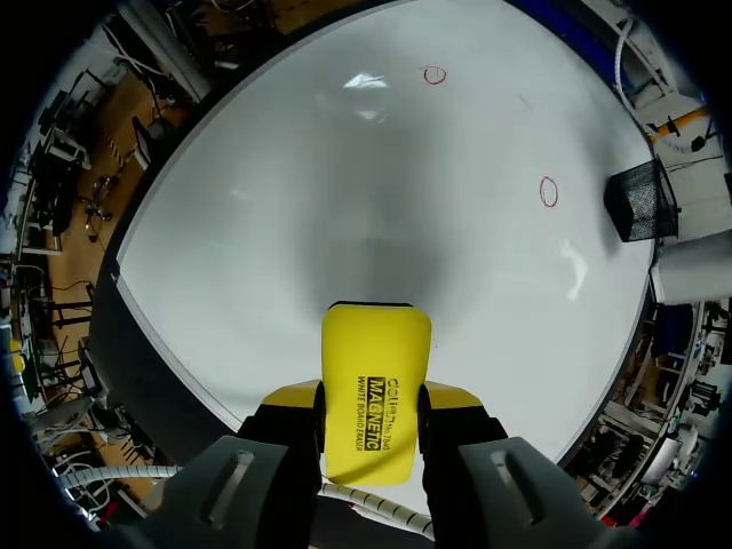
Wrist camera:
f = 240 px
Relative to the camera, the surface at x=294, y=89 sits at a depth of 6.5 inches.
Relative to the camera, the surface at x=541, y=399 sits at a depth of 6.9 inches.
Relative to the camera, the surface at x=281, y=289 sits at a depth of 6.5 inches.
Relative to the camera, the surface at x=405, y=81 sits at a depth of 6.7 inches.
